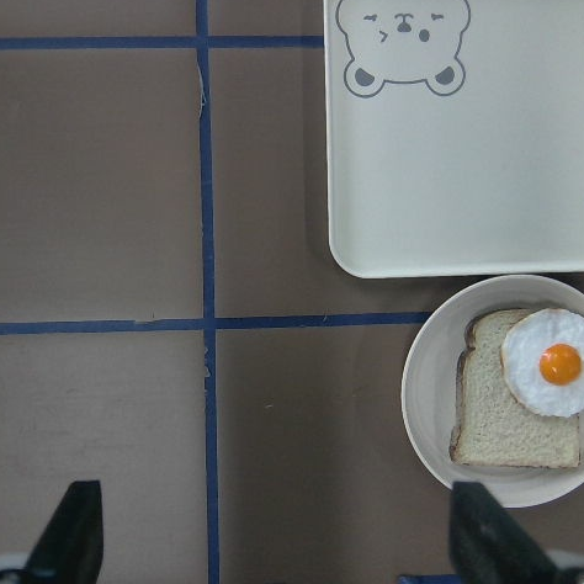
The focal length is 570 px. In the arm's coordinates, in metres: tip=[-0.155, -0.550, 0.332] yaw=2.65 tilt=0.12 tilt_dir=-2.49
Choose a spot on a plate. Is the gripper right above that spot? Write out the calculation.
Plate: pixel (430, 365)
Going straight down, the gripper lands at: (227, 354)
Error right in the image: about 0.178 m
Error up in the image: about -0.014 m
Image right, in the arm's axes = (cos(yaw), sin(yaw)) = (cos(2.65), sin(2.65)) = (-0.882, 0.472)
Image up, in the arm's axes = (-sin(yaw), cos(yaw)) = (-0.472, -0.882)
Move = error right * image right + error up * image up = 0.178 * (-0.882, 0.472) + (-0.014) * (-0.472, -0.882) = (-0.150, 0.096) m
Target = tip + move = (-0.155, -0.550) + (-0.150, 0.096) = (-0.305, -0.454) m
Length of the move = sqrt((-0.150)^2 + 0.096^2) = 0.178 m
Lined up (within 0.02 m)? 0.178 >= 0.02, so no
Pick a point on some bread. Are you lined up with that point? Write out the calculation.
Bread: pixel (497, 433)
Going straight down, the gripper lands at: (227, 354)
Error right in the image: about 0.228 m
Error up in the image: about -0.071 m
Image right, in the arm's axes = (cos(yaw), sin(yaw)) = (cos(2.65), sin(2.65)) = (-0.882, 0.472)
Image up, in the arm's axes = (-sin(yaw), cos(yaw)) = (-0.472, -0.882)
Move = error right * image right + error up * image up = 0.228 * (-0.882, 0.472) + (-0.071) * (-0.472, -0.882) = (-0.168, 0.170) m
Target = tip + move = (-0.155, -0.550) + (-0.168, 0.170) = (-0.323, -0.380) m
Length of the move = sqrt((-0.168)^2 + 0.170^2) = 0.239 m
Lined up (within 0.02 m)? 0.239 >= 0.02, so no
